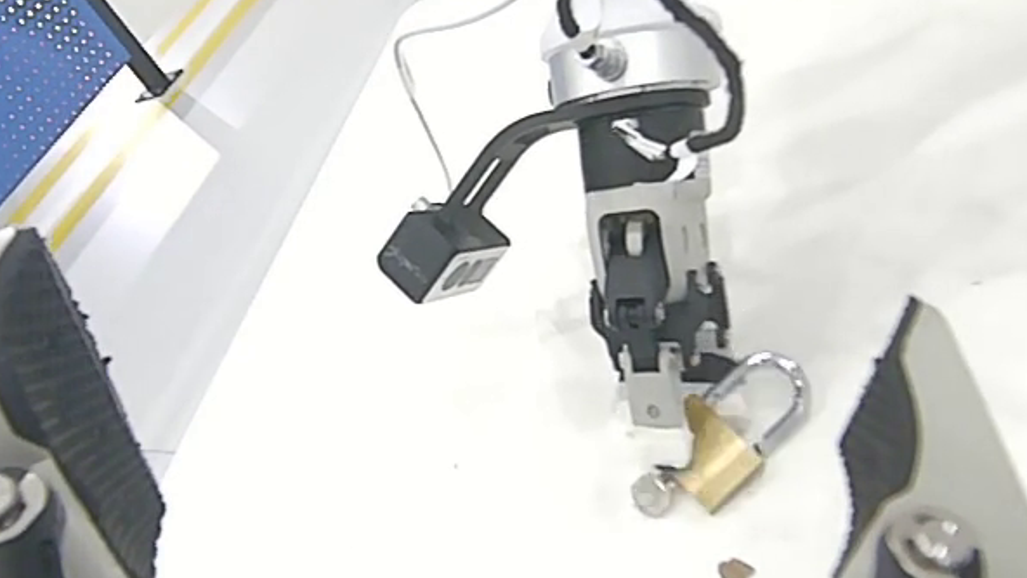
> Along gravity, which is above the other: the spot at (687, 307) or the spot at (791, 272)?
spot at (687, 307)
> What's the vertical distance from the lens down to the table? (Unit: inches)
13.1
